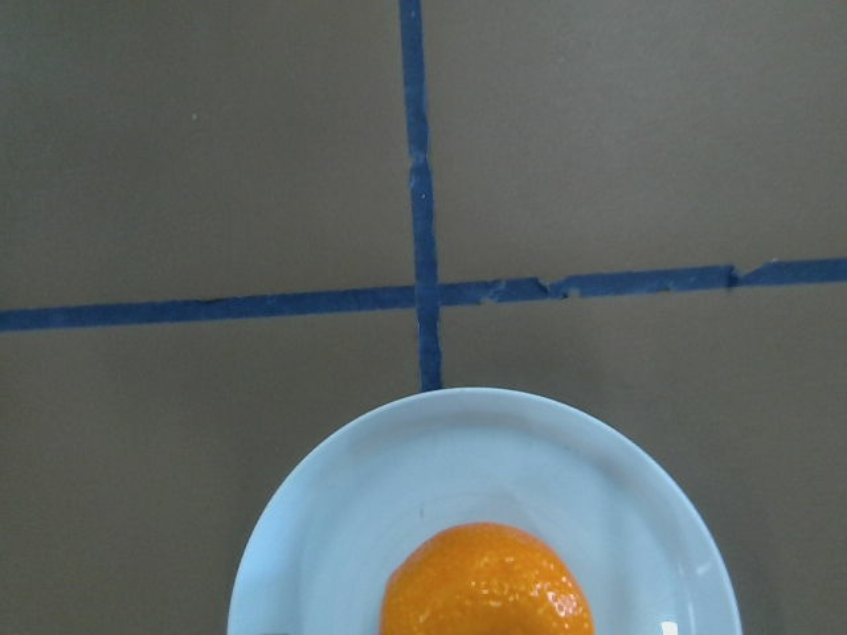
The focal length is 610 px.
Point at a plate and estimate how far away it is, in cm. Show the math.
Location: (433, 462)
Edges: (264, 511), (695, 511)
Span in the image = 695 - 264 = 431 px
Actual span ≈ 16.2 cm
Depth = focal length × actual span / span in the image = 610 × 16.2 / 431 = 22.9 cm
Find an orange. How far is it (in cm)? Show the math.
Location: (483, 578)
Edges: (389, 578), (573, 578)
Span in the image = 573 - 389 = 184 px
Actual span ≈ 6.6 cm
Depth = focal length × actual span / span in the image = 610 × 6.6 / 184 = 21.9 cm
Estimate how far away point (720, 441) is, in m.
0.244
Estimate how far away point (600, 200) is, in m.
0.261
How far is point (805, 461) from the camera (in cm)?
24.0
